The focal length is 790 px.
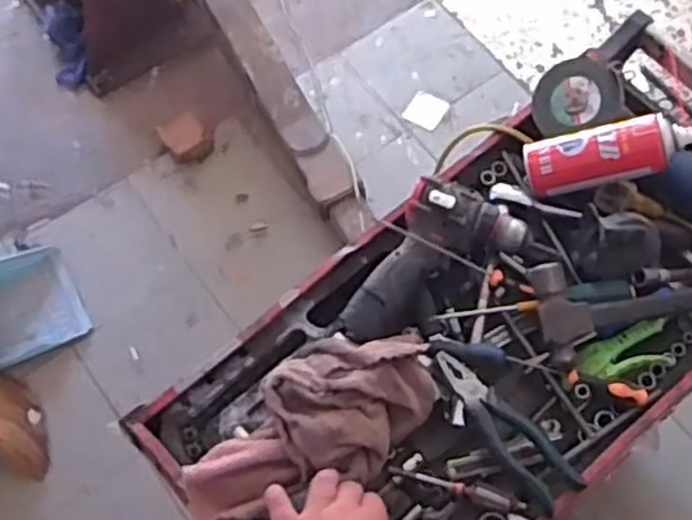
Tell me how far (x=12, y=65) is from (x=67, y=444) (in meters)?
1.002

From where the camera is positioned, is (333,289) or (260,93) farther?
(260,93)

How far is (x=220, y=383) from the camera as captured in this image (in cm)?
87.6

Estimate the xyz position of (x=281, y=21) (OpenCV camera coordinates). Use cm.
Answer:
(-15.4, -59.9, 210.7)

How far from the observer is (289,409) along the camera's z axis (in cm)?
77.4

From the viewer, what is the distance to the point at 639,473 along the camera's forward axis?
1488 mm

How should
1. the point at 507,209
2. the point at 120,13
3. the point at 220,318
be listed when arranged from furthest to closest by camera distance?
the point at 120,13 → the point at 220,318 → the point at 507,209

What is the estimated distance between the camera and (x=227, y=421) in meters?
0.868

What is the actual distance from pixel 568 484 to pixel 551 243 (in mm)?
286

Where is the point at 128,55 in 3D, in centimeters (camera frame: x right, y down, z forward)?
(-51.9, -49.3, 208.4)

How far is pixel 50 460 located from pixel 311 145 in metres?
0.845

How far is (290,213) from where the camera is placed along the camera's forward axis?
6.152 feet

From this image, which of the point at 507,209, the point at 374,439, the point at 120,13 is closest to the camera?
the point at 374,439

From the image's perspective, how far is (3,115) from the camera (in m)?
2.104

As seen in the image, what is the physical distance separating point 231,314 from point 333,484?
1.098 meters

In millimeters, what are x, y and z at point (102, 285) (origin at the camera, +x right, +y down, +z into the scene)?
(-531, 62, 1851)

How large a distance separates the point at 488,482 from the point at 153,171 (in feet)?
4.501

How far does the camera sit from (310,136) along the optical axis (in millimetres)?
1803

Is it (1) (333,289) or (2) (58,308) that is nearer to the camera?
(1) (333,289)

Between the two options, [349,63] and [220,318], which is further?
[349,63]

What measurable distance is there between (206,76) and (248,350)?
1321 mm

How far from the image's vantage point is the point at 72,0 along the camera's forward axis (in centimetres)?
212.1

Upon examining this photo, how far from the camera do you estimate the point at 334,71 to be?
206.2 cm
